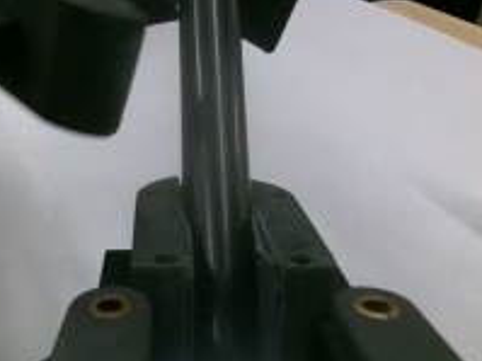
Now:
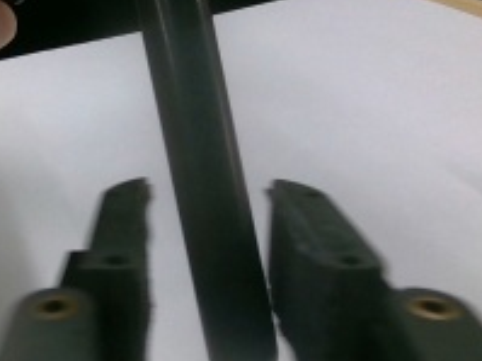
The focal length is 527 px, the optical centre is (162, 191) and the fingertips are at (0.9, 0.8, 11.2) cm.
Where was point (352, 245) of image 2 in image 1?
[305, 245]
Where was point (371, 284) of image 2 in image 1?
[322, 283]
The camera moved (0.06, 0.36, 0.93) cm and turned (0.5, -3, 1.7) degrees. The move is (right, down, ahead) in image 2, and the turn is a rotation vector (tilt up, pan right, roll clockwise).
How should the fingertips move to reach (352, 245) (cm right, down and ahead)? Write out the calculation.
In image 1: (305, 245)
Lens distortion: small
With the camera's turn undone = (305, 245) rotated by (-0.5, 3, -1.7) degrees = (337, 246)
Shift in x = 337 - 352 = -15 px
Pixels from centre = 337 - 162 = 175 px
Depth = (focal length * move right - pixels from centre * move ahead) / shift = (527 * 0.06 - 175 * 0.93) / (-15) = (31.62 - 162.75) / (-15) = -131.13 / (-15) = 8.7 cm
Right of the camera = (x - centre x) * depth / focal length = (352 - 162) * 8.7 / 527 = 3.1 cm
Down from the camera = (y - centre y) * depth / focal length = (245 - 191) * 8.7 / 527 = 0.9 cm
From the fingertips = (right, down, depth) - fingertips = (3.1, 0.9, 8.7) - (0.9, 0.8, 11.2) = (2.2, 0.1, -2.5) cm
Between the fingers? maybe
